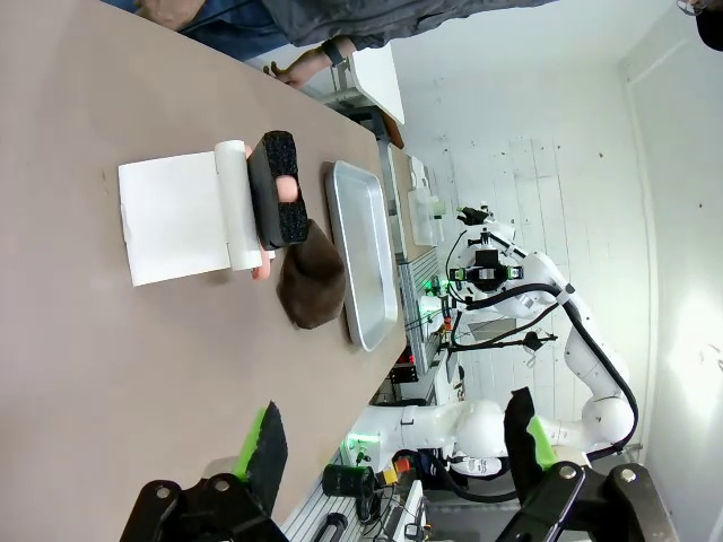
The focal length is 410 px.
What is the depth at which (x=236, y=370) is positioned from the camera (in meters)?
0.422

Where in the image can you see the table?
(90,373)

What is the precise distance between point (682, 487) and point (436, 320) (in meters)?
2.716

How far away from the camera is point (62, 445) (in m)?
0.213

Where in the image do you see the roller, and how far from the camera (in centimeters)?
(266, 203), 30.1 centimeters

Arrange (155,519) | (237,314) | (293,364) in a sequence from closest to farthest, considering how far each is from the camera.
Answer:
(155,519) → (237,314) → (293,364)

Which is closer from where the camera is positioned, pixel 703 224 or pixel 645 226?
pixel 703 224

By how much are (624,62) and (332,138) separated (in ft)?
11.543

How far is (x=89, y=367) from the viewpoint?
0.251 metres

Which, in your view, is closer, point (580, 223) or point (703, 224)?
point (703, 224)

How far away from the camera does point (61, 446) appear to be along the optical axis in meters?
0.213

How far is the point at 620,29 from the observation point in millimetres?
2290

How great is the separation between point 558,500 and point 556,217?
3.583m

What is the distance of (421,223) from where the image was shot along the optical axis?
2.238 meters

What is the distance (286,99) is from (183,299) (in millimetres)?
385

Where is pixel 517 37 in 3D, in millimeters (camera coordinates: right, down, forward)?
(1211, -1854, 2634)

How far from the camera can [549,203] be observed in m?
3.217

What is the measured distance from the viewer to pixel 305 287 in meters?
0.548

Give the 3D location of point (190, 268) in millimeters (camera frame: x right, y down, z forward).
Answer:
(-142, -8, 321)
